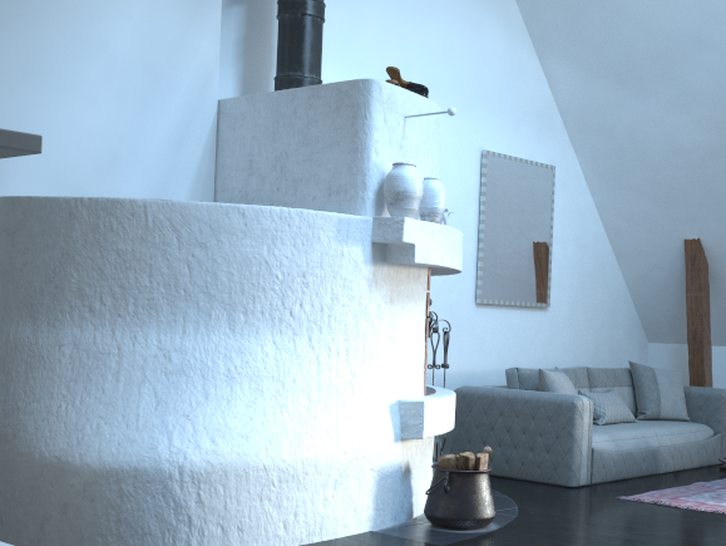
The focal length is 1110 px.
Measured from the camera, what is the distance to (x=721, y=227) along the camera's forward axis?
29.9 ft

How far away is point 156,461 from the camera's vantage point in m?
4.84

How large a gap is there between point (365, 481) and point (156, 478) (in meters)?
1.18

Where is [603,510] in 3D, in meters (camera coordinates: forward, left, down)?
(6.43, -1.42, 1.40)

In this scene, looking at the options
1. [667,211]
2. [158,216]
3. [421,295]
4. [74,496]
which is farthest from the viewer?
[667,211]

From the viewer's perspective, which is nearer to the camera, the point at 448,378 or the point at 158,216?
the point at 158,216

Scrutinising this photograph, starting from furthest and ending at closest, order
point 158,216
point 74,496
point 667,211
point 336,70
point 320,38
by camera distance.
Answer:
point 667,211 → point 336,70 → point 320,38 → point 158,216 → point 74,496

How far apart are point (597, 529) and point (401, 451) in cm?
113

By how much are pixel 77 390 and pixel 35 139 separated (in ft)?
9.67

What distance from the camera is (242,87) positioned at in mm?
6925

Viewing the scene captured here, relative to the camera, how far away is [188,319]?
5.27m

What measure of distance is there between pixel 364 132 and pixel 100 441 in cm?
204

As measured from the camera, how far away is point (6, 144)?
2.30 m

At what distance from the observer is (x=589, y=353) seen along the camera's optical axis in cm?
975

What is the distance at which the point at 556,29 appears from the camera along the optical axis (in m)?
8.87

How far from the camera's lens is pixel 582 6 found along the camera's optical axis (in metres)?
8.60

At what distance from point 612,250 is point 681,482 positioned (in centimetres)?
286

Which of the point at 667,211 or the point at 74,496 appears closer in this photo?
the point at 74,496

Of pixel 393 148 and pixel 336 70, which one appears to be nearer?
pixel 393 148

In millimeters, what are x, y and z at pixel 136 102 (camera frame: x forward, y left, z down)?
(6157, 1223, -920)

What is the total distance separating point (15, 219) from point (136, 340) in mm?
878

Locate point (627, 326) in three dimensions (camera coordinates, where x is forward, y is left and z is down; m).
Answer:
(10.20, -2.46, 0.50)

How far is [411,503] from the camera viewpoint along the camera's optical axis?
5993 mm
